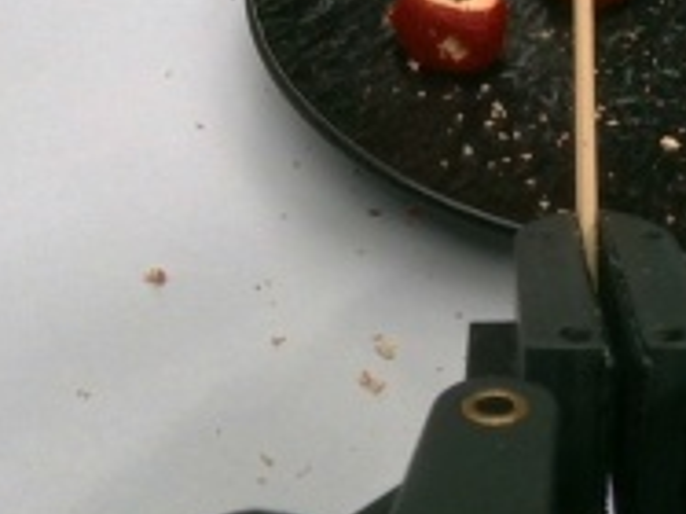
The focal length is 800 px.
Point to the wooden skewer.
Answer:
(581,16)

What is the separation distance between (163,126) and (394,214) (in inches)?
2.60

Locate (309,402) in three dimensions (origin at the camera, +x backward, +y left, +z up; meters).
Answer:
(-0.163, 0.006, -0.029)

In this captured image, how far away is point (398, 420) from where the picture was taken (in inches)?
6.25

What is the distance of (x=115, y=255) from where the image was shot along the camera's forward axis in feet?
0.625

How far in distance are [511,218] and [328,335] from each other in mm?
46

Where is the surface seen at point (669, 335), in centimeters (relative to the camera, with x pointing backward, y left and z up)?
(-7.4, -3.2, -0.8)

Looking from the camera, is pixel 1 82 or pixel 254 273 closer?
pixel 254 273

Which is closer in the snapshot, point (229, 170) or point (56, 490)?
point (56, 490)

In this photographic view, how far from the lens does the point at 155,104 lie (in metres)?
0.221

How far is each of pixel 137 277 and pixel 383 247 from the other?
5.4cm

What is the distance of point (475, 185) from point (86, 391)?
0.088 m

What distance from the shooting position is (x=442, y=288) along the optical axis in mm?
177

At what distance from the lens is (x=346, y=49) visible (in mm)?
204

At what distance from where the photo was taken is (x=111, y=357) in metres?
0.174

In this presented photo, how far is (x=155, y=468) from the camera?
0.158 metres

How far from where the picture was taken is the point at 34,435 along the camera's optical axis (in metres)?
0.165

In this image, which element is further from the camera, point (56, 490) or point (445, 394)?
point (56, 490)
